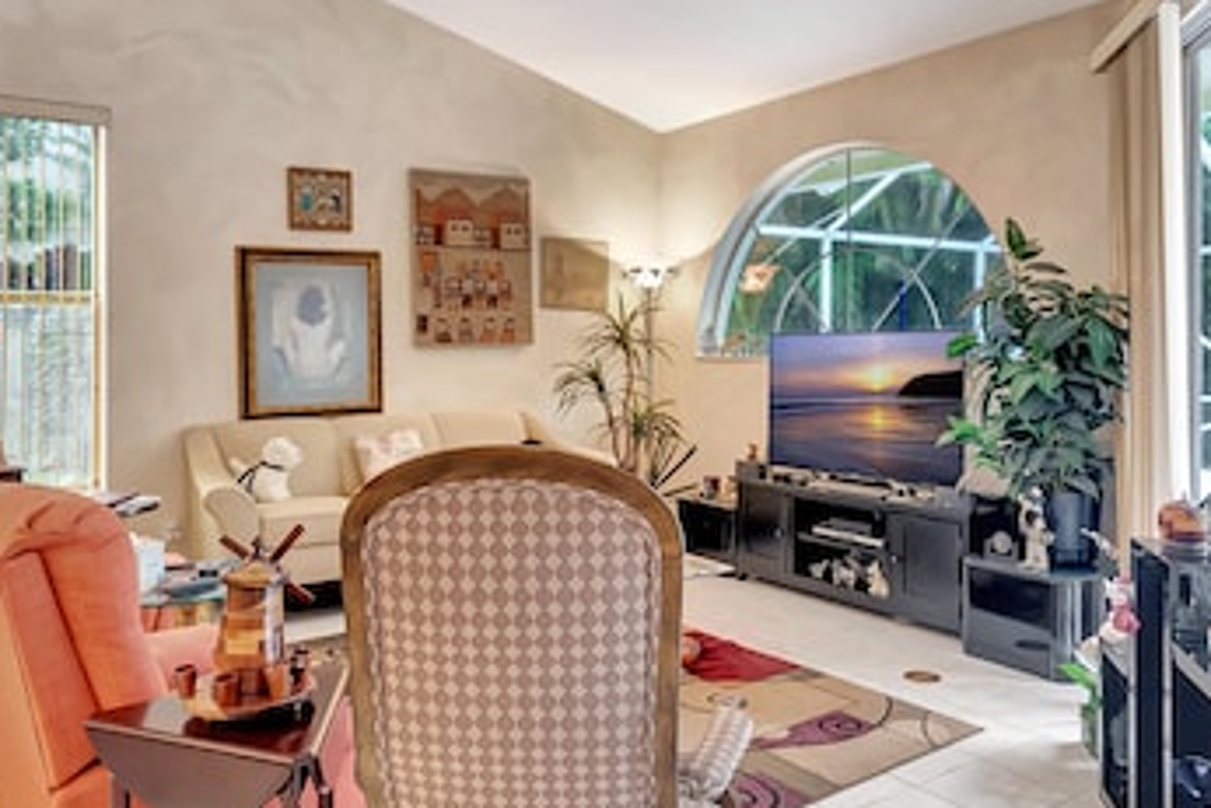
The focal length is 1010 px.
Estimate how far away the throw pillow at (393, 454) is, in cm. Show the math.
Edges: (355, 464), (420, 433)
Actual span ~ 40.5 cm
Span in pixels = sqrt((420 - 355)**2 + (464 - 433)**2) = 72 px
Distance = focal length * actual span / span in pixels = 1010 * 40.5 / 72 = 568.1 cm
